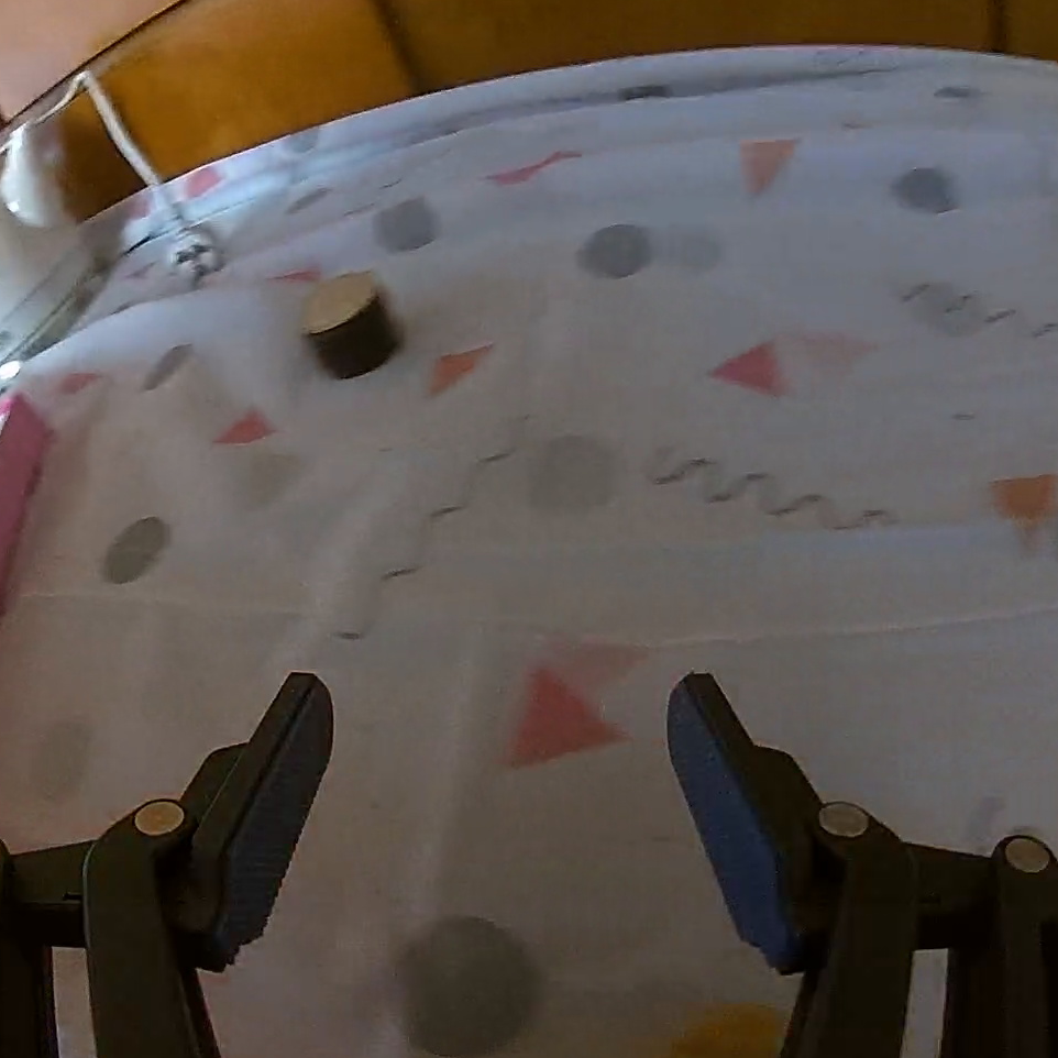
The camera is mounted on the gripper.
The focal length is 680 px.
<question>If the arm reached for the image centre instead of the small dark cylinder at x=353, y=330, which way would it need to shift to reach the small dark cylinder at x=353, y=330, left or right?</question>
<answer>left</answer>
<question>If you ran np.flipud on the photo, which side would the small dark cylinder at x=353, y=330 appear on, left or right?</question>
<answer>left</answer>
